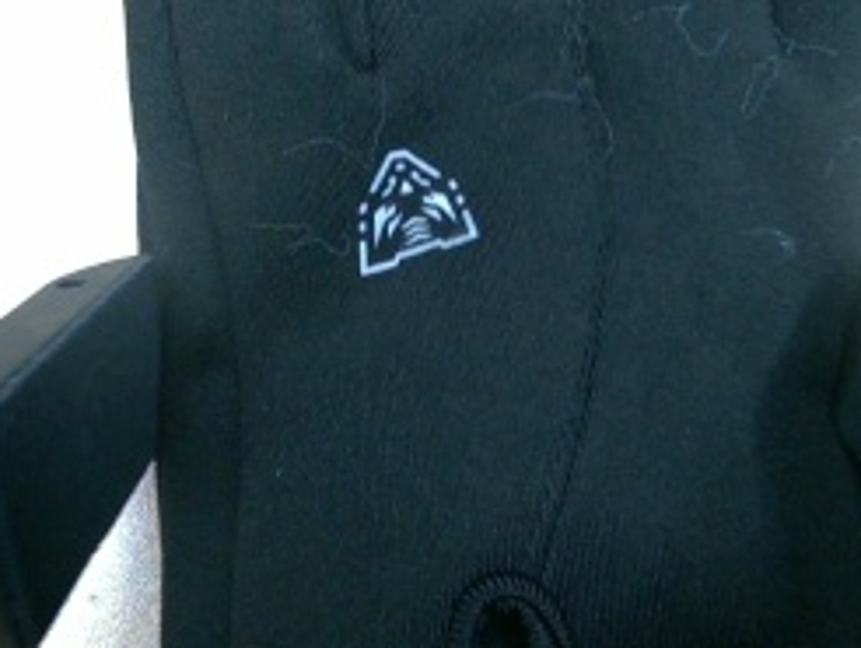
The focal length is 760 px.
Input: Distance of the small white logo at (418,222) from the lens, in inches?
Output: Estimated at 3.9 in.
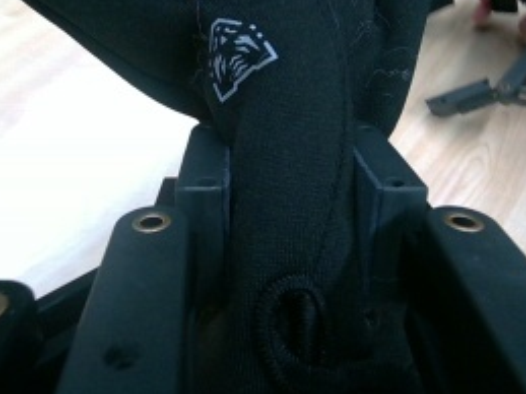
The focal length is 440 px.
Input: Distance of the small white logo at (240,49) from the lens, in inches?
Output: Estimated at 3.7 in.
